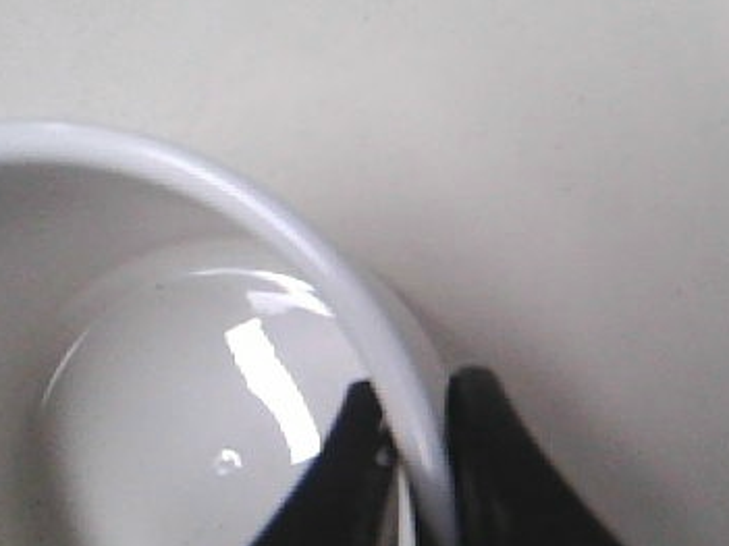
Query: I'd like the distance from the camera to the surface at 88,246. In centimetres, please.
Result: Looks like 15.7 centimetres.
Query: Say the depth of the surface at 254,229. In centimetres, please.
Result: Depth: 12.4 centimetres.
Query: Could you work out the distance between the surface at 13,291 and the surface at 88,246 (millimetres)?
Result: That's roughly 12 millimetres.
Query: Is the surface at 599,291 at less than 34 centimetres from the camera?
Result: Yes
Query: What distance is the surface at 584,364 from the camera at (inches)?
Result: Depth: 7.8 inches.
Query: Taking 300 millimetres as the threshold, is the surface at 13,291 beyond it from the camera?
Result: No
